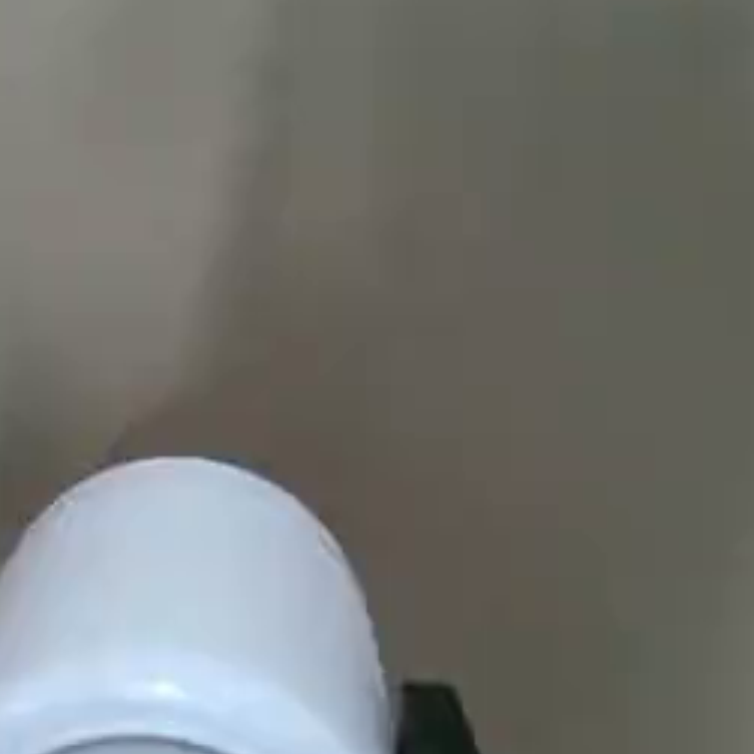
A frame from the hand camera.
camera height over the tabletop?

The camera is at 25.3 cm.

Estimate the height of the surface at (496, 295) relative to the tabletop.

Its height is 0.0 cm.

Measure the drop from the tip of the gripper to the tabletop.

The drop is 9.9 cm.

